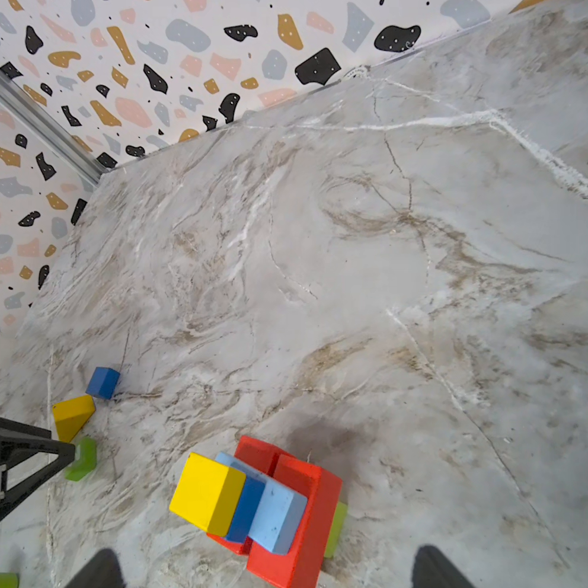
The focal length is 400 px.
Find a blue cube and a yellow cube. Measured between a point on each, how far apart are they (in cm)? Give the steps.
Blue cube: at (281, 508), depth ≈ 20.2 cm
Yellow cube: at (210, 485), depth ≈ 19.6 cm
Gap in the image plane ≈ 3.7 cm
Depth gap = 20.2 - 19.6 = 0.6 cm
Total distance = sqrt(gap in the image plane^2 + depth gap^2) = sqrt(3.7^2 + 0.6^2) = 3.7 cm
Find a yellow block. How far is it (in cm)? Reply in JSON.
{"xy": [72, 411], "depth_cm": 43.9}
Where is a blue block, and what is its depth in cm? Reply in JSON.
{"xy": [104, 382], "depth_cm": 43.4}
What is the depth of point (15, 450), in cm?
31.9
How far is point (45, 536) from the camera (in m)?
0.397
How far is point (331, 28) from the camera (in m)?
0.453
